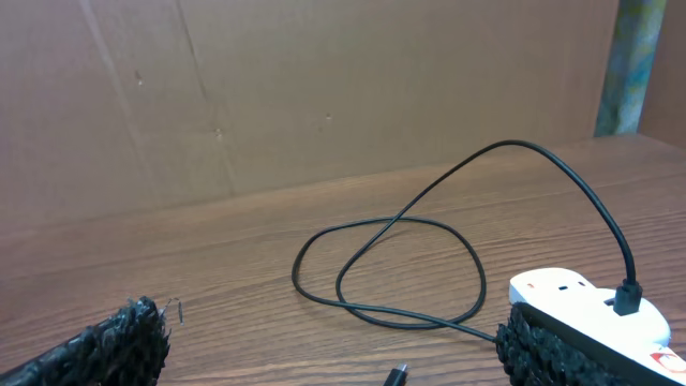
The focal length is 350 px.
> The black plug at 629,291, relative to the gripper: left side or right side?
right
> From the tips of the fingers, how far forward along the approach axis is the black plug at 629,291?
46 mm
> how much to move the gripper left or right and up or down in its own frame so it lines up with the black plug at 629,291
124 mm right, then 29 mm down
